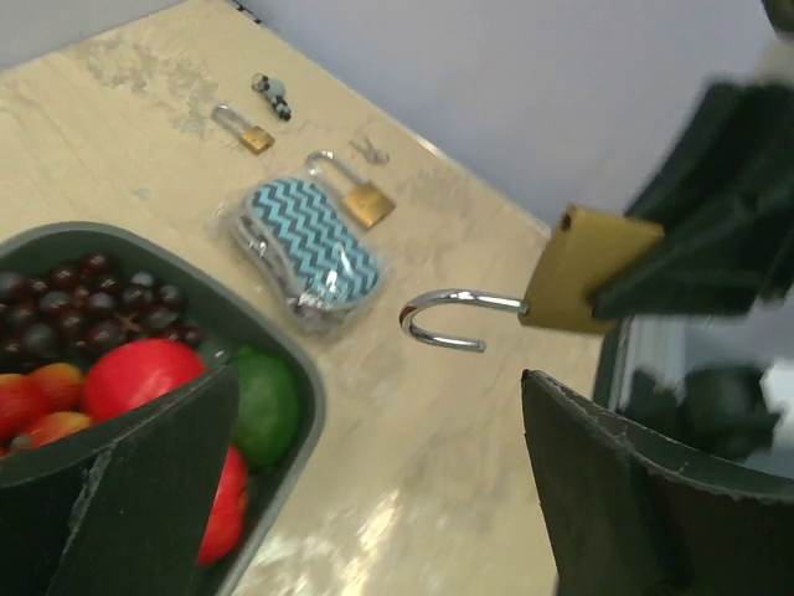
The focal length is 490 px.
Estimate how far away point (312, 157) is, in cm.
57.3
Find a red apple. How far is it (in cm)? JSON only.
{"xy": [144, 369], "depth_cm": 30.8}
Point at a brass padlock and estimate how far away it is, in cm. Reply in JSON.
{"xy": [365, 201], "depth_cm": 55.6}
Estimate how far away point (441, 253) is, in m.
0.585
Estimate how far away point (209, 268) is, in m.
0.447
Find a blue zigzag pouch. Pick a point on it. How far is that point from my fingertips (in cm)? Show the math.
Where the fingertips would meet: at (378, 382), depth ≈ 14.8 cm
Blue zigzag pouch: at (288, 226), depth ≈ 43.7 cm
Ahead = object depth − fingertip depth = 43.7 − 14.8 = 28.9 cm
Right of the fingertips ≈ -9.7 cm
Down from the fingertips ≈ -9.2 cm
Distance = √(ahead² + right² + down²) = √(28.9² + (-9.7)² + (-9.2)²) = 31.8 cm
